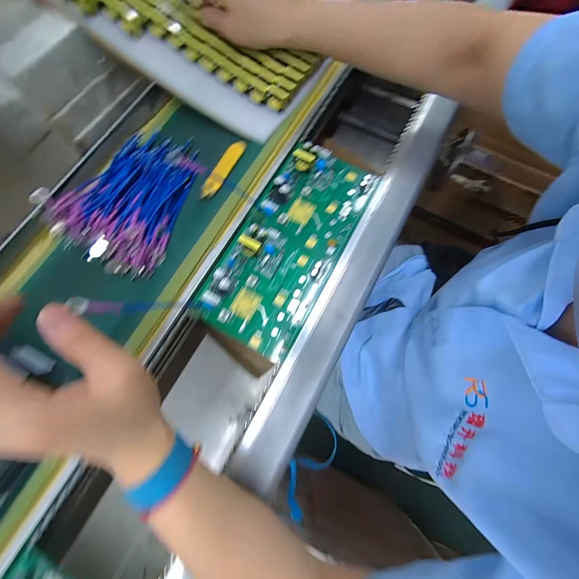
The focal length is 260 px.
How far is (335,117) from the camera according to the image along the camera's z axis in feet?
1.47

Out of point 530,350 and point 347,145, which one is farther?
point 347,145

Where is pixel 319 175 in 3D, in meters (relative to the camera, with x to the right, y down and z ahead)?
(0.039, -0.147, 0.333)

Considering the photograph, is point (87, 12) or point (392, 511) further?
point (392, 511)

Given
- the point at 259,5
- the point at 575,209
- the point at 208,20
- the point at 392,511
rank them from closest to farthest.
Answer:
the point at 575,209 → the point at 259,5 → the point at 208,20 → the point at 392,511

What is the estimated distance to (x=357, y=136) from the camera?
452 mm

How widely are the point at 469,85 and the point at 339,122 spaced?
8.47 inches

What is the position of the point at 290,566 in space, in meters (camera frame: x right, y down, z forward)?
(0.000, 0.204, 0.191)

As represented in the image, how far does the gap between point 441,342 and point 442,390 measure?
42 mm

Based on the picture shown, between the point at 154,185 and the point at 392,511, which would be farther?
the point at 392,511

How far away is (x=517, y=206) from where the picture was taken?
50.3cm

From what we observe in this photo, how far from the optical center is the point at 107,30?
0.32m

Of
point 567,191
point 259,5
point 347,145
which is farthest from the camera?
point 347,145

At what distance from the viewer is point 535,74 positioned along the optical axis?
20.6 centimetres

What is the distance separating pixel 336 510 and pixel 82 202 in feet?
3.57

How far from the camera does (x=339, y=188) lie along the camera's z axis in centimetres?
32.8

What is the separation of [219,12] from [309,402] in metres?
0.45

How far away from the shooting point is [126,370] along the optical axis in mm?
159

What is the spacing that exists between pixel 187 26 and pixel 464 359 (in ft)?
1.60

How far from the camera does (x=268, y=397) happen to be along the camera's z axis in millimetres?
259

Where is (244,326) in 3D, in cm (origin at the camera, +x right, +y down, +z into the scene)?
(-4.9, 4.0, 28.2)

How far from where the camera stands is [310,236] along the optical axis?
1.023 ft

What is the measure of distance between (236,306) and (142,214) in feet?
0.49
